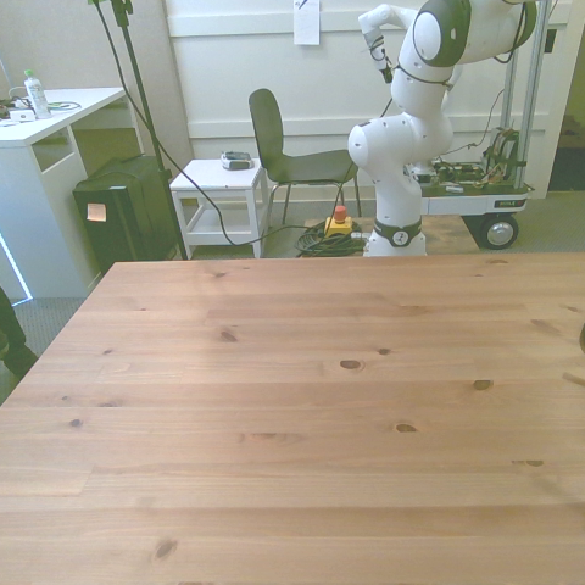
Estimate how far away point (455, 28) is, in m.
0.732
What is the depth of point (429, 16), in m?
0.743
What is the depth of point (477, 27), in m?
0.742
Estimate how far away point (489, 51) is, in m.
0.787
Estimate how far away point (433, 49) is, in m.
0.761
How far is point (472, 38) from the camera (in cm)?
74.8
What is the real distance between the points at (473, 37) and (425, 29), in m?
0.075
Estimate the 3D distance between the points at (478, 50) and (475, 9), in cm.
6.3
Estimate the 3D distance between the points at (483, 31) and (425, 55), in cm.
9.2
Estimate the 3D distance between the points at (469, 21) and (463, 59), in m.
0.065
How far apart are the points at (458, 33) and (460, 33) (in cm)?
0.2
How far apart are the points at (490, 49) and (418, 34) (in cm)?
12.1
